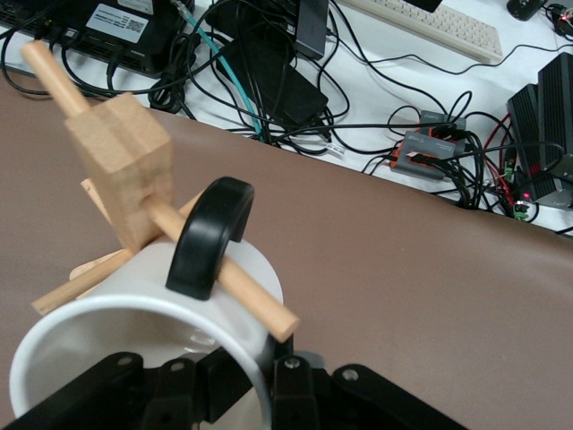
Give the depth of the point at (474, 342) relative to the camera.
50.6 cm
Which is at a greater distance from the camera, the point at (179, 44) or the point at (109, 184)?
the point at (179, 44)
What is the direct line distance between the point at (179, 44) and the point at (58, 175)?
27.0 cm
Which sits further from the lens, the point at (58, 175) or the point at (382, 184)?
the point at (382, 184)
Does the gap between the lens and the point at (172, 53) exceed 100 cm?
no
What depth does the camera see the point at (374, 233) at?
53.1 cm
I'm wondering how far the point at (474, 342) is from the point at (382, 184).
27.3 cm
